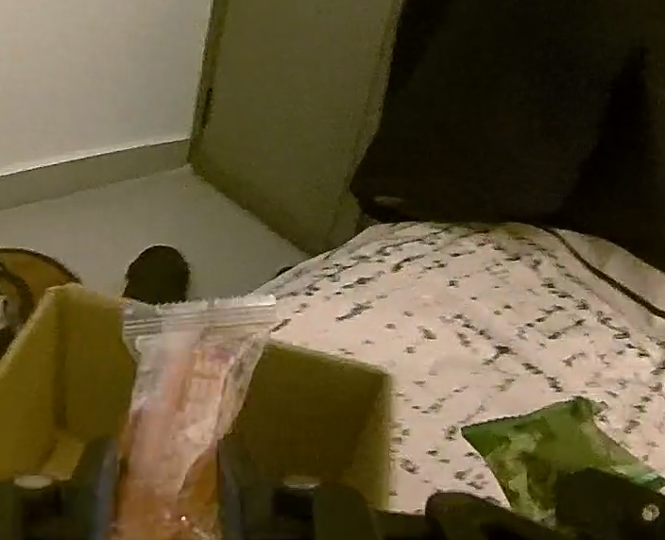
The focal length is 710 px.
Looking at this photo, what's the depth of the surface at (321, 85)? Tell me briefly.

Looks like 4.4 feet.

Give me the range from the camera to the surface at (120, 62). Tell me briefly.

About 4.5 feet from the camera.

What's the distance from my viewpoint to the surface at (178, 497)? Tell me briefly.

Somewhere near 0.4 feet.

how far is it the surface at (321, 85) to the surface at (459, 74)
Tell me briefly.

I get 2.6 feet.

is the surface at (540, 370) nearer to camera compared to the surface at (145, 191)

yes

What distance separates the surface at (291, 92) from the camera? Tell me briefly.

The camera is 4.6 feet from the surface at (291, 92).

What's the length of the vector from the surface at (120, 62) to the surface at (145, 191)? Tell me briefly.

Around 1.0 feet.

